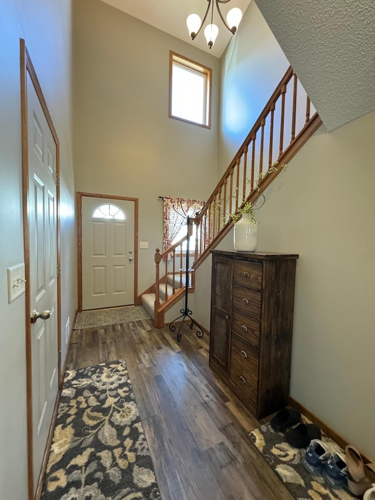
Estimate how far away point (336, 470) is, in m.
1.151
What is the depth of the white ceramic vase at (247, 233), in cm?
177.6
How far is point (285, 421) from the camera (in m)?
1.502
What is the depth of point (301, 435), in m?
1.382
